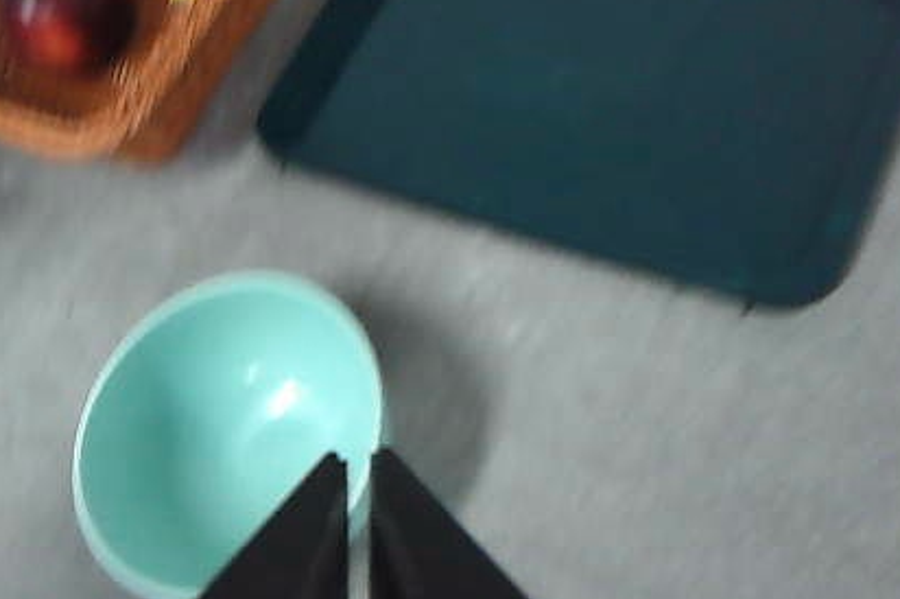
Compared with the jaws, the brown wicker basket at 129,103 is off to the left.
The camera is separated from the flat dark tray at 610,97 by 0.420 metres.
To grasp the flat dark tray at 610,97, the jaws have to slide right.
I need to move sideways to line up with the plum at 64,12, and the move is 0.146 metres left.
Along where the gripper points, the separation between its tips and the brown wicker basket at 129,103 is 0.328 metres.
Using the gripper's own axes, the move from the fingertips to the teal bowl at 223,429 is 0.053 metres left, 0.141 metres down and 0.240 metres forward.
